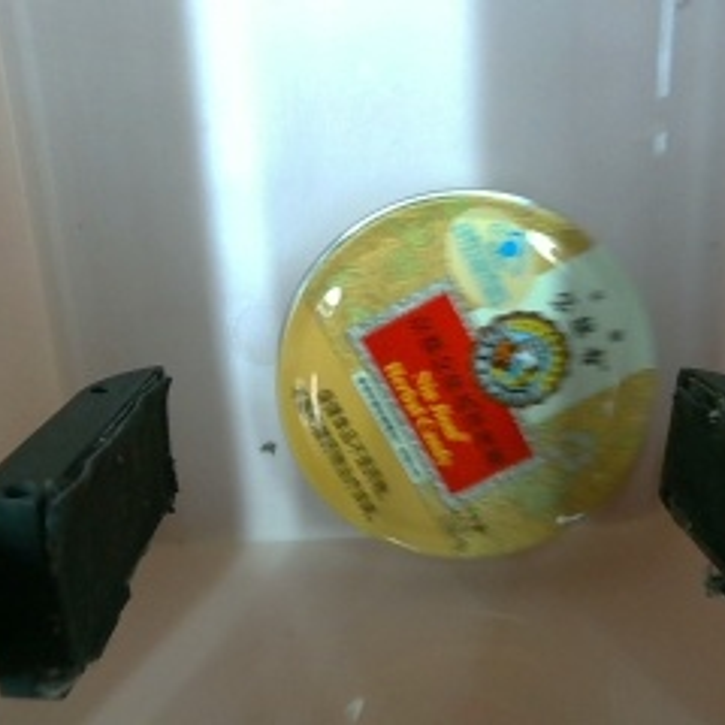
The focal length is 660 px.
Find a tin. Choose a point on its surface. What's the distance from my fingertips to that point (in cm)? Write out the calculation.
Where the fingertips would meet: pixel (410, 400), depth ≈ 11.2 cm
Tin: pixel (466, 370), depth ≈ 12.0 cm
Ahead = object depth - fingertip depth = 12.0 - 11.2 = 0.8 cm
Right of the fingertips ≈ 1.1 cm
Down from the fingertips ≈ -0.5 cm
Total distance = sqrt(ahead^2 + right^2 + down^2) = sqrt(0.8^2 + 1.1^2 + (-0.5)^2) = 1.4 cm
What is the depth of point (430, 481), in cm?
12.5
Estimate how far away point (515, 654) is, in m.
0.118
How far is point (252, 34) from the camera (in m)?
0.129
